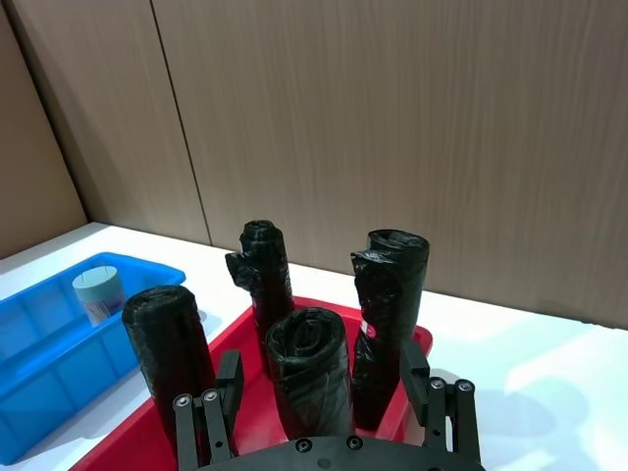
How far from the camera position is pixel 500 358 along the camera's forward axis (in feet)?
1.259

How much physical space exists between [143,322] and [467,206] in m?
0.350

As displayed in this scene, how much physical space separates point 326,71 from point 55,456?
470mm

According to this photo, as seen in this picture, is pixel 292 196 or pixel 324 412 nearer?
pixel 324 412

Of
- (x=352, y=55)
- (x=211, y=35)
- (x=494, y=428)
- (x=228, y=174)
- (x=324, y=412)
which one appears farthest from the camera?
(x=228, y=174)

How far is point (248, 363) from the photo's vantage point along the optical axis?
38.0 cm

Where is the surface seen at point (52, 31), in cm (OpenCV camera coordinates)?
(-45.7, -35.9, 67.2)

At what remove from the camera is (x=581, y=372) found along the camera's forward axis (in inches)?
13.97

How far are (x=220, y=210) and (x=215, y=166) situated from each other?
0.077m

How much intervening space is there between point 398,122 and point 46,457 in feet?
1.544

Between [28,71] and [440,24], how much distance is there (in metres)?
0.783

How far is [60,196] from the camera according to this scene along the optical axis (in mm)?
821

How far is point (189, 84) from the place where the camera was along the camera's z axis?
0.568 m

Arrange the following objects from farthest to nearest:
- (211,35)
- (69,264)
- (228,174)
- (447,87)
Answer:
1. (69,264)
2. (228,174)
3. (211,35)
4. (447,87)

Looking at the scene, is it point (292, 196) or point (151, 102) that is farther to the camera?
point (151, 102)

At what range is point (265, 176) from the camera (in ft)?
1.857

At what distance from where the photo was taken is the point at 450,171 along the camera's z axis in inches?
16.69

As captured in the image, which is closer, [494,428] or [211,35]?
[494,428]

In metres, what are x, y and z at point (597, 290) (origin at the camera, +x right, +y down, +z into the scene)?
(0.294, 0.057, 0.396)

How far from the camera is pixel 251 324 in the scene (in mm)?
379

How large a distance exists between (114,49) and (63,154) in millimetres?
321

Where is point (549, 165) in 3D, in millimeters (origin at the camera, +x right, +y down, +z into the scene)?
(229, -69, 371)

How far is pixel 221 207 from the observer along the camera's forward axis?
25.29 inches
